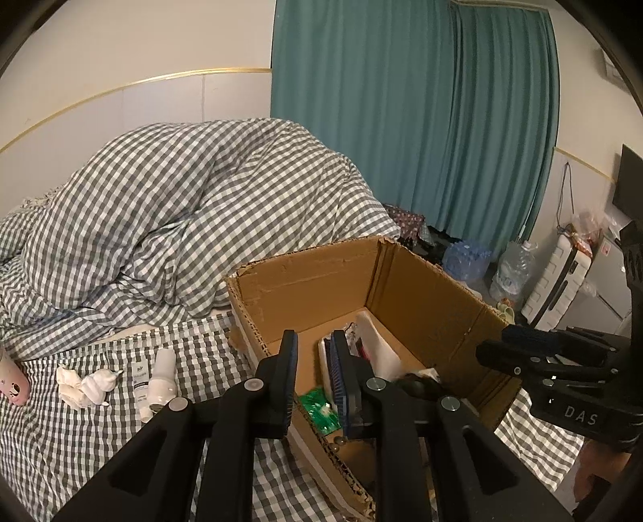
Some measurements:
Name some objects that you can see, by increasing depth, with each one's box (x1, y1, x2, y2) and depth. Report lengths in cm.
1. green plastic packet: [299, 387, 341, 435], 24.9 cm
2. white tube: [147, 348, 177, 413], 25.6 cm
3. white tube: [133, 357, 153, 423], 29.1 cm
4. brown cardboard box: [227, 237, 519, 520], 30.5 cm
5. checkered quilt: [0, 119, 399, 361], 32.2 cm
6. clear plastic bottle: [489, 241, 536, 310], 121.0 cm

